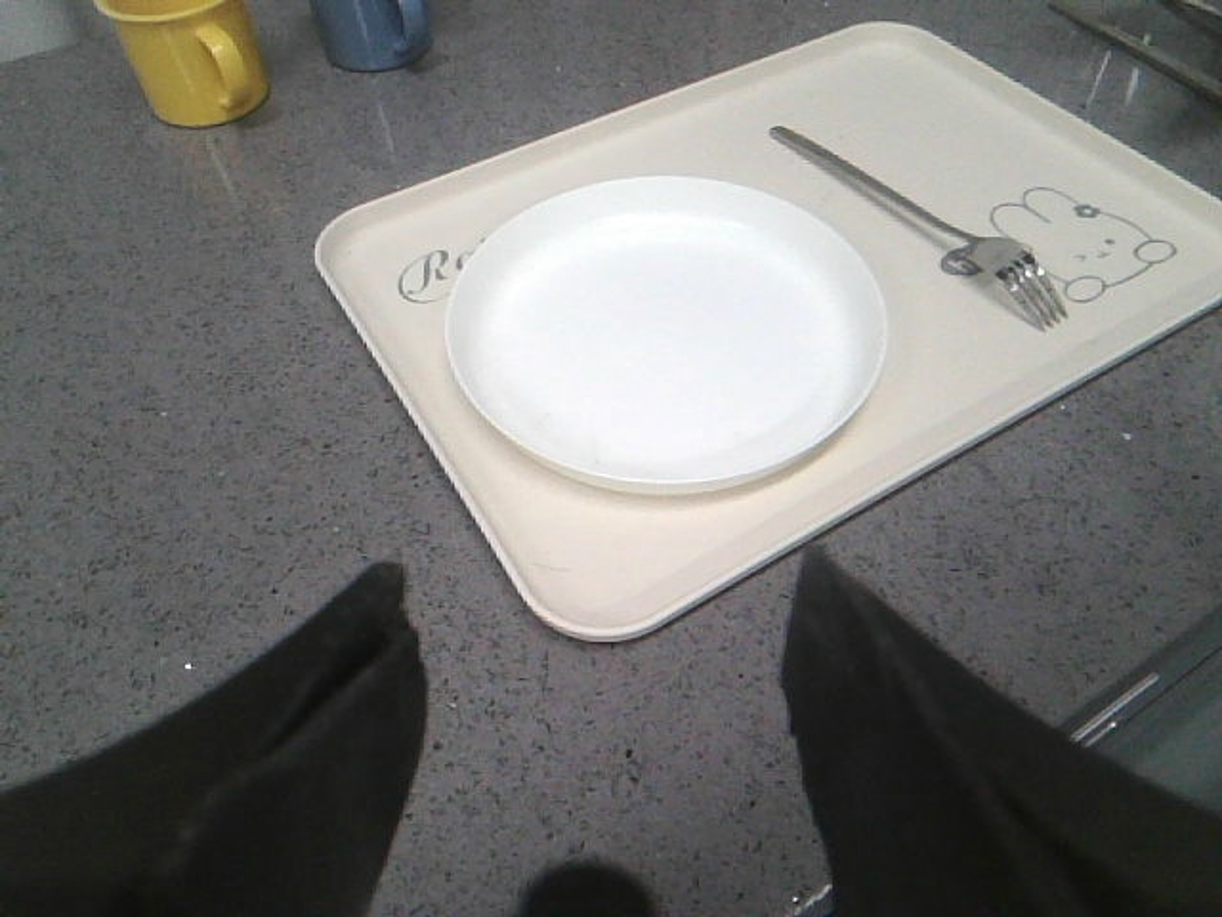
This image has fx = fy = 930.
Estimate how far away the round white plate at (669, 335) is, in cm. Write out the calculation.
Real span ≈ 18.1 cm
Opposite edges: (445, 335), (884, 335)
Span in the image = 884 - 445 = 439 px
Distance from the camera = focal length × real span / span in the image = 930 × 18.1 / 439 = 38.3 cm
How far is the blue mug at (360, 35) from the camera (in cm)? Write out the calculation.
Real span ≈ 6.5 cm
Opposite edges: (321, 35), (430, 35)
Span in the image = 430 - 321 = 109 px
Distance from the camera = focal length × real span / span in the image = 930 × 6.5 / 109 = 55.5 cm
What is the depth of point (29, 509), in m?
0.360
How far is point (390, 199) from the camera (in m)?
0.459
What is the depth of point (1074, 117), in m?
0.492
